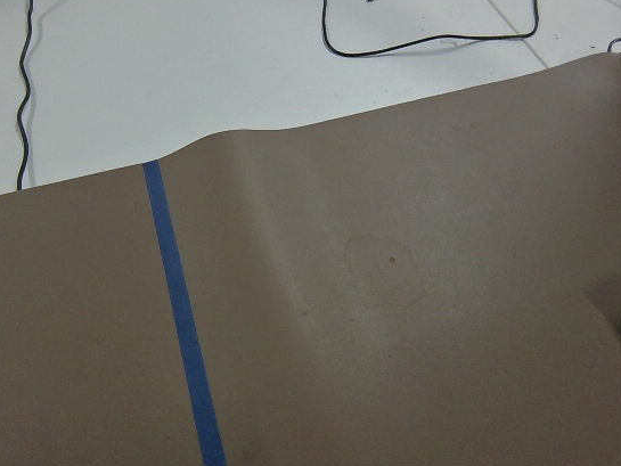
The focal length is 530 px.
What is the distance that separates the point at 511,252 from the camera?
310 mm

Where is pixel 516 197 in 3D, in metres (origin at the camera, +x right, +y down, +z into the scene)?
(0.129, -0.022, 0.332)

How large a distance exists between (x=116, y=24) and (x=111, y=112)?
0.14 meters

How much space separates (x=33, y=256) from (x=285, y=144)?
16.7cm

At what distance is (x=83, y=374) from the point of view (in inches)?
10.46

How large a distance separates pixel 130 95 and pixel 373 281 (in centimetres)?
35.7

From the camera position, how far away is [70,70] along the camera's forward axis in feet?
1.80

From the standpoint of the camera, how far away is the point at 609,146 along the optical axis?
0.36 m

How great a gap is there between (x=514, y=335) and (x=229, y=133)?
0.21 meters

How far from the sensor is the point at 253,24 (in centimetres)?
59.5

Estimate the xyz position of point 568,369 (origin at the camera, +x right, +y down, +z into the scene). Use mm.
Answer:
(131, 70, 271)

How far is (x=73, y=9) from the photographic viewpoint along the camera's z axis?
60.4cm

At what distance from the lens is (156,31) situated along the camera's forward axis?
0.59 m

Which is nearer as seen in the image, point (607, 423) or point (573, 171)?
point (607, 423)

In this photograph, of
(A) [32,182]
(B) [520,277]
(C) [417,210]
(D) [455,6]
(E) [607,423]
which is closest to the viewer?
(E) [607,423]

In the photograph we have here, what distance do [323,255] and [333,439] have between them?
0.10 m

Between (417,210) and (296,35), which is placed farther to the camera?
(296,35)

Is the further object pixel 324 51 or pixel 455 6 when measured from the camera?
pixel 455 6

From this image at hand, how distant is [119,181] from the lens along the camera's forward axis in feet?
1.09

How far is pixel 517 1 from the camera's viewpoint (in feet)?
2.05

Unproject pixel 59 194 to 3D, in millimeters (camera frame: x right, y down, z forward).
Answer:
(-155, -24, 327)

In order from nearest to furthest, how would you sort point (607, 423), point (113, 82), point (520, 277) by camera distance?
point (607, 423)
point (520, 277)
point (113, 82)

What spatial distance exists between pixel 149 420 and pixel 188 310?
5.9cm
